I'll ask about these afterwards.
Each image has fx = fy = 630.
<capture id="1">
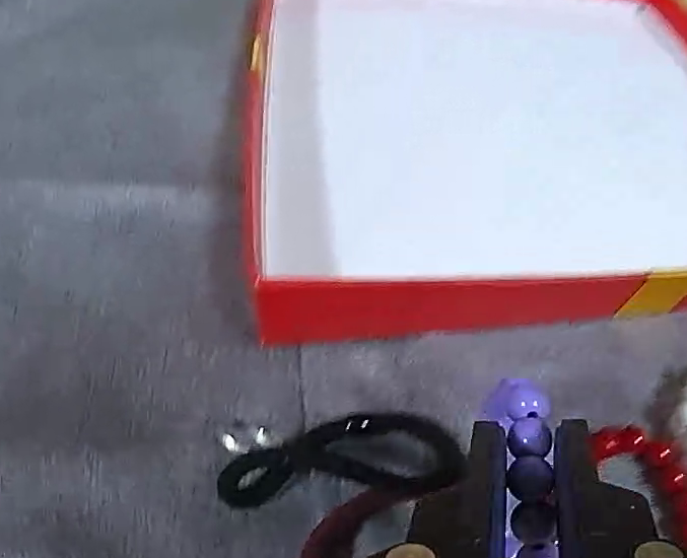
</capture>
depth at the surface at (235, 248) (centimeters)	23.0
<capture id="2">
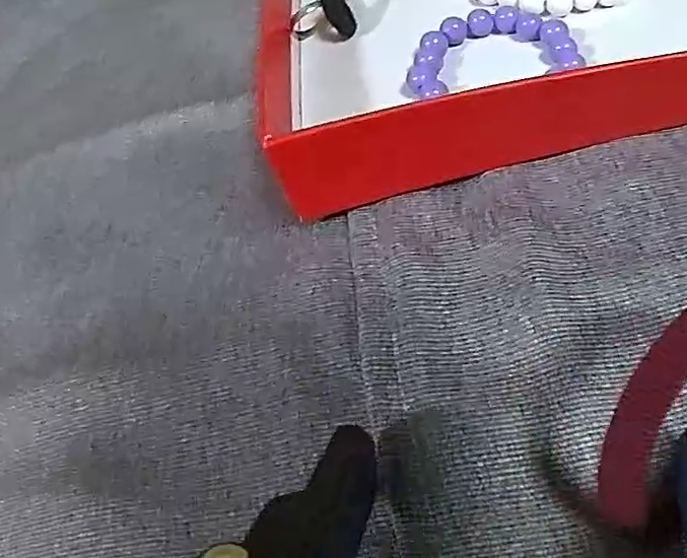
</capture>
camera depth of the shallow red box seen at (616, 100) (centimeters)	14.8
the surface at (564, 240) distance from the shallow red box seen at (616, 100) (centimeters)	4.1
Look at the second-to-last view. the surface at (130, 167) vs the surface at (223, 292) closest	surface at (223, 292)
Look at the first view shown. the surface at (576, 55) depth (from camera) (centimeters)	32.5
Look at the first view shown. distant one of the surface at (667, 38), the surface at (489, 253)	surface at (667, 38)
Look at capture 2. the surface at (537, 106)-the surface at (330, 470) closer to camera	surface at (330, 470)
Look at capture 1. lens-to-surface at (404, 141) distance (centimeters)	26.4
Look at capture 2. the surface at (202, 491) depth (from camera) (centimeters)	14.0
